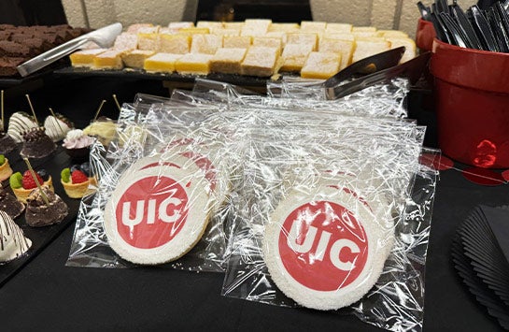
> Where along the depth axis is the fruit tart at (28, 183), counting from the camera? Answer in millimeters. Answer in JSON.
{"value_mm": 482}
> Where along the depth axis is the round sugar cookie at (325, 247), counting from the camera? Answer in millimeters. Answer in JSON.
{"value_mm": 369}
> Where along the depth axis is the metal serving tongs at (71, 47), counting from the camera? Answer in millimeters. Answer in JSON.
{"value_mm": 690}
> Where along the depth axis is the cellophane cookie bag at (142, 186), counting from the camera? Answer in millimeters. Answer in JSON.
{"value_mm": 414}
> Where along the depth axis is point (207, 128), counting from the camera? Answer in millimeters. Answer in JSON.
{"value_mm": 452}
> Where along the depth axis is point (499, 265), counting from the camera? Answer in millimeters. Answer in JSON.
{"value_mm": 351}
